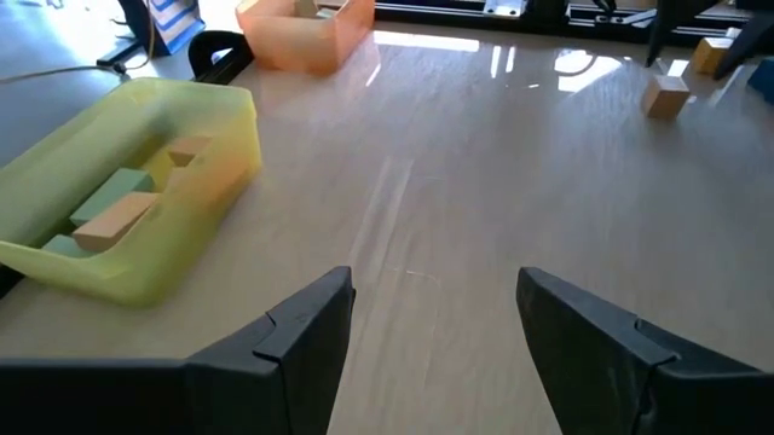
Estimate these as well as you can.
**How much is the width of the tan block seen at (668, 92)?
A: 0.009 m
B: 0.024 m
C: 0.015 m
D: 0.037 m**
D

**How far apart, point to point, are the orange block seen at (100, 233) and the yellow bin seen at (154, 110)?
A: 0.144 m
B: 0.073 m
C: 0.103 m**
A

